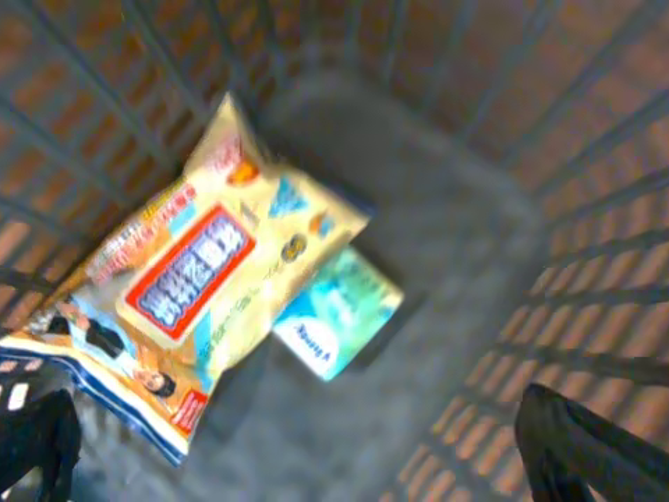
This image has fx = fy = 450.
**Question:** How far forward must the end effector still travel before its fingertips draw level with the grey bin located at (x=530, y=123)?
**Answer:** about 19.4 cm

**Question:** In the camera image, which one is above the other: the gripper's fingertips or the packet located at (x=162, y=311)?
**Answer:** the packet located at (x=162, y=311)

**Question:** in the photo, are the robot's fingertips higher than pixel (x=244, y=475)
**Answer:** yes

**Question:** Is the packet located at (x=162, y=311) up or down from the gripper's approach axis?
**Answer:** down

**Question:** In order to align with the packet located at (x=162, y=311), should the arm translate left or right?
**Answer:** left

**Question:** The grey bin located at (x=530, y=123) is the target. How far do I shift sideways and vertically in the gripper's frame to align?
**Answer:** 13.2 cm to the right, 2.5 cm up

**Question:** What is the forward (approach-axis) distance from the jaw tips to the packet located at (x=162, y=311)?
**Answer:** about 16.6 cm

